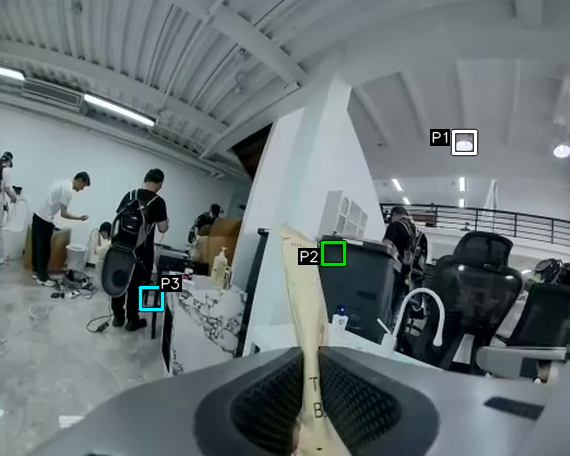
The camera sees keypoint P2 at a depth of 1.20 m.
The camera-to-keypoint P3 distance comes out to 2.48 m.
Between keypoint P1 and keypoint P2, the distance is 5.68 m.
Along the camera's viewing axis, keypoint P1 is 3.70 m out.
